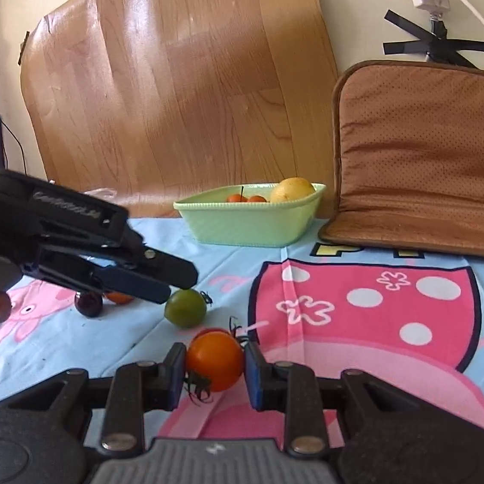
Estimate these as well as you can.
So the gripper opens to 4 cm. Is the green tomato near (186, 307) too wide for it? Return a boolean.
Answer:
False
would the green tomato near (186, 307) travel farther from the camera or closer to it on its way to the orange tomato near (216, 362)?
Answer:
Closer.
